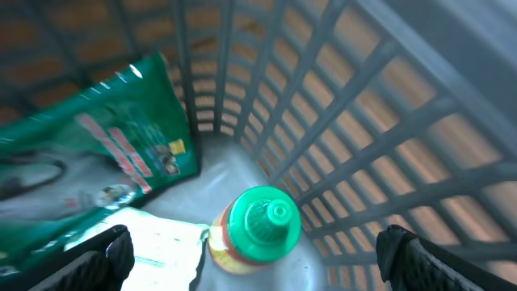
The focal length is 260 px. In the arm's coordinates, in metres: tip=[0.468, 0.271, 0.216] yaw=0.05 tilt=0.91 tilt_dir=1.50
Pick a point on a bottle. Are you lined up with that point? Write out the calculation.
Bottle: at (255, 229)
Spot straight below the gripper: (243, 247)
Offset right in the image: about 0.004 m
Offset up in the image: about 0.008 m
Image right, in the arm's axes = (cos(yaw), sin(yaw)) = (cos(0.05), sin(0.05)) = (0.999, 0.050)
Image up, in the arm's axes = (-sin(yaw), cos(yaw)) = (-0.050, 0.999)
Move = offset right * image right + offset up * image up = 0.004 * (0.999, 0.050) + 0.008 * (-0.050, 0.999) = (0.004, 0.008) m
Goal = tip + move = (0.468, 0.271) + (0.004, 0.008) = (0.472, 0.279) m
Length of the move = sqrt(0.004^2 + 0.008^2) = 0.009 m
Lined up (within 0.02 m)? 0.009 < 0.02, so yes
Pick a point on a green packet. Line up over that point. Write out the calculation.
Green packet: at (101, 149)
Spot straight below the gripper: (243, 247)
Offset right in the image: about -0.106 m
Offset up in the image: about 0.071 m
Image right, in the arm's axes = (cos(yaw), sin(yaw)) = (cos(0.05), sin(0.05)) = (0.999, 0.050)
Image up, in the arm's axes = (-sin(yaw), cos(yaw)) = (-0.050, 0.999)
Move = offset right * image right + offset up * image up = -0.106 * (0.999, 0.050) + 0.071 * (-0.050, 0.999) = (-0.109, 0.066) m
Goal = tip + move = (0.468, 0.271) + (-0.109, 0.066) = (0.359, 0.337) m
Length of the move = sqrt((-0.109)^2 + 0.066^2) = 0.127 m
Already lined up (within 0.02 m)? 0.127 >= 0.02, so no
